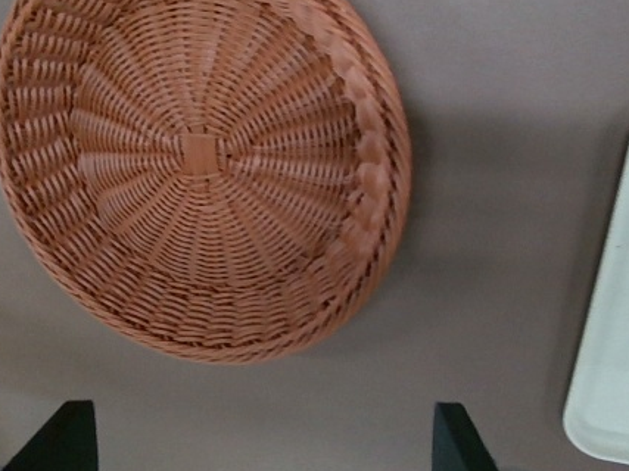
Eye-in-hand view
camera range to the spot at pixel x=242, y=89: 0.375 metres
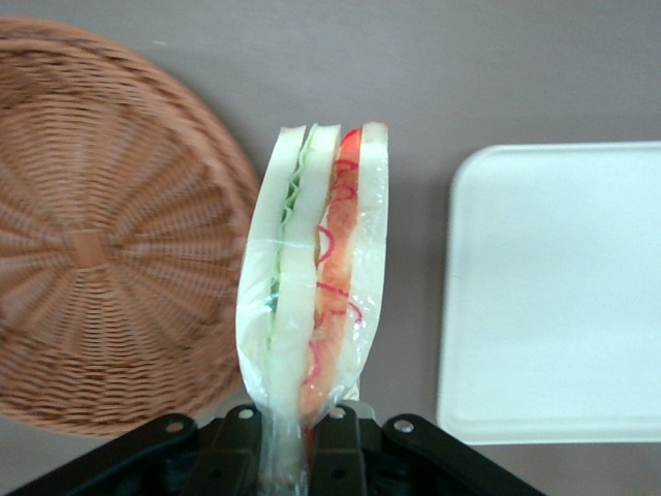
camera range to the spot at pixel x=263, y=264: 0.128 metres
